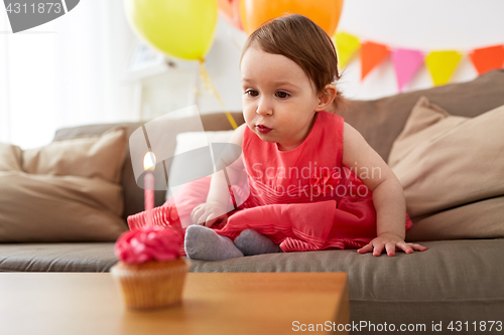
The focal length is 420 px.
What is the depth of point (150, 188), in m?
0.532
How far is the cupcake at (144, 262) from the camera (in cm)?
45.0
